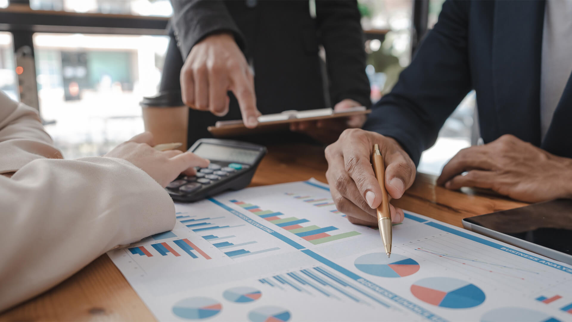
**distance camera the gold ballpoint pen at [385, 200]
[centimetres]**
Approximately 59.0 centimetres

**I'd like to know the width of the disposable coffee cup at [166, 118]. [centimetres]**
Approximately 8.8 centimetres

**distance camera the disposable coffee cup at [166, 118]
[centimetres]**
Approximately 93.0 centimetres

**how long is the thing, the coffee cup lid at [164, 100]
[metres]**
Approximately 0.076 metres

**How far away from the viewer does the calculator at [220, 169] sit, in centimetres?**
Approximately 80.6 centimetres

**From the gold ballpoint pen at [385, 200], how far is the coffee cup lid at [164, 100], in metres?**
Approximately 0.492 metres

